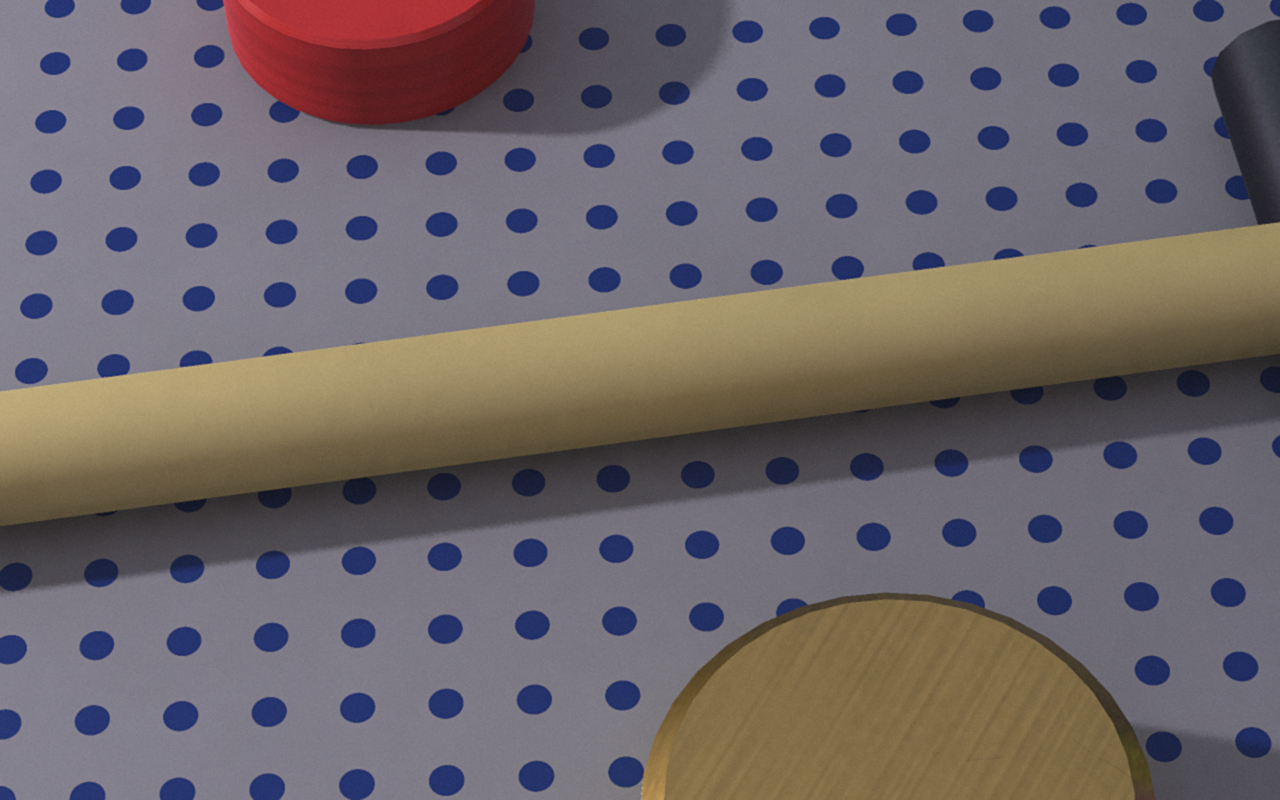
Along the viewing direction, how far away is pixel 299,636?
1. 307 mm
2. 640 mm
2. 640 mm
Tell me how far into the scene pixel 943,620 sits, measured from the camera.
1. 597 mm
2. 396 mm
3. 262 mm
1. 597 mm
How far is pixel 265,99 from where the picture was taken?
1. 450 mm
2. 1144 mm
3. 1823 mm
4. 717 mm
4. 717 mm
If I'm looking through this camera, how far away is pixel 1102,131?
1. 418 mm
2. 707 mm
2. 707 mm
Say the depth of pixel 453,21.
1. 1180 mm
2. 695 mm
2. 695 mm
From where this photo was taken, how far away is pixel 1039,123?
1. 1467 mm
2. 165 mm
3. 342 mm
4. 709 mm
4. 709 mm
